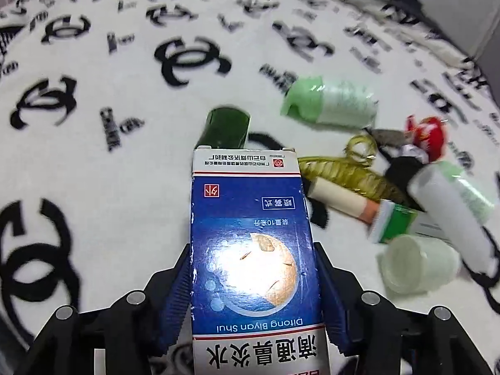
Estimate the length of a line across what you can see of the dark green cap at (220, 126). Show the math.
True size ≈ 3.5 cm
Edge pixels: (204, 126), (247, 128)
Size in the image = √((247 − 204)² + (128 − 126)²) = 43 px
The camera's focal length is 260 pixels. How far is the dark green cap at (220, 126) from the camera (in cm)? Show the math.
Depth = focal length × true size / size in the image = 260 × 3.5 / 43 = 21.2 cm
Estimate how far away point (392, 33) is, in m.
0.490
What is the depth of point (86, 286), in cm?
12.6
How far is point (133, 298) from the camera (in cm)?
7.3
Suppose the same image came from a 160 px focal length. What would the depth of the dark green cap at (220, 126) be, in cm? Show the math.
Depth = focal length × true size / size in the image = 160 × 3.5 / 43 = 13.0 cm
